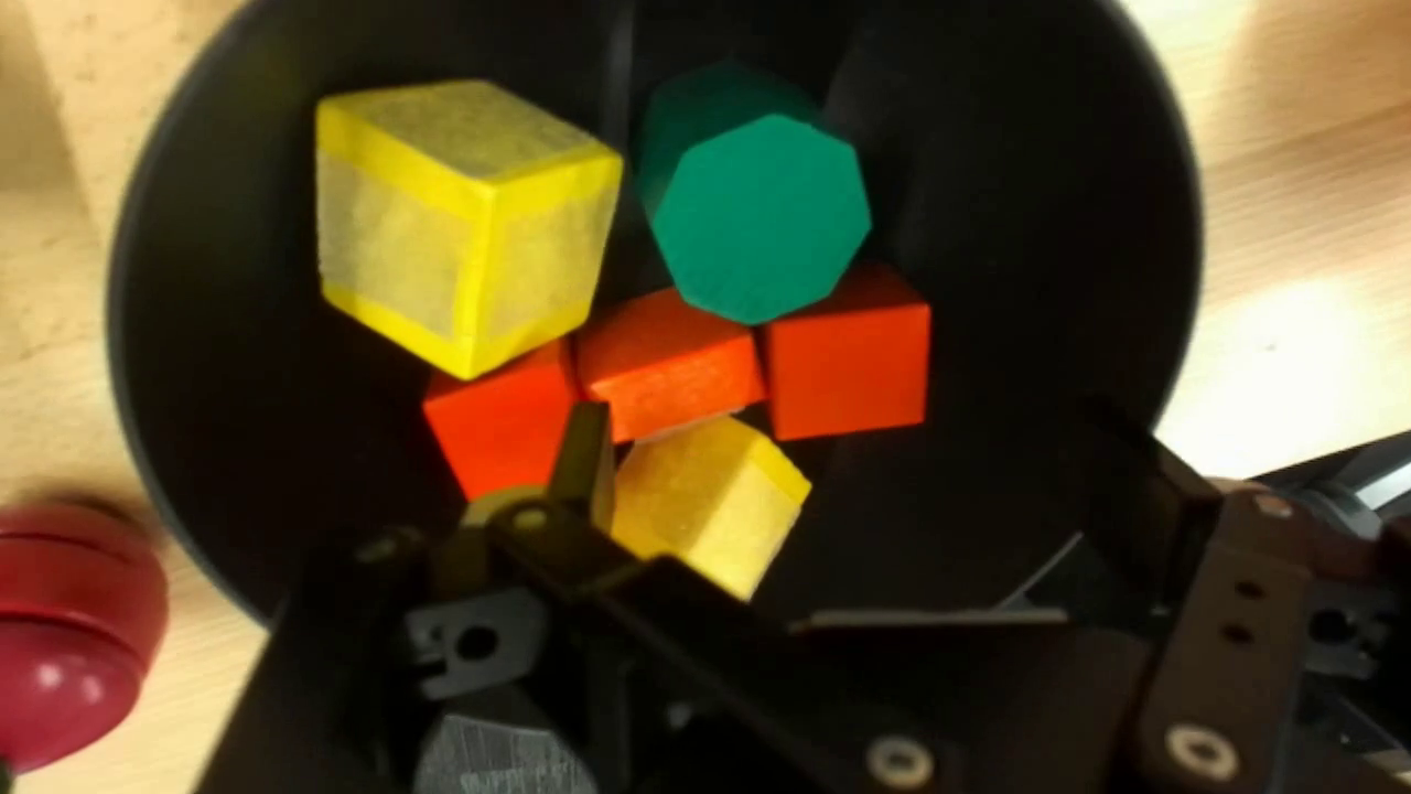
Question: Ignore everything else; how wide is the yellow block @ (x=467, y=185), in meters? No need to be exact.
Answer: 0.05 meters

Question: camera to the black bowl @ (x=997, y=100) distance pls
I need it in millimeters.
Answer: 145 millimeters

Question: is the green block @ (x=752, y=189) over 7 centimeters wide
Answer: no

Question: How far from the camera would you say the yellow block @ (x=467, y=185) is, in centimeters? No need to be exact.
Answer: 12 centimeters

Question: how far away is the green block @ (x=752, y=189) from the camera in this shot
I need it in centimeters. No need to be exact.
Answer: 14 centimeters

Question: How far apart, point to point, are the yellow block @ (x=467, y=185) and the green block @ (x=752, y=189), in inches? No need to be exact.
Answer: 2 inches

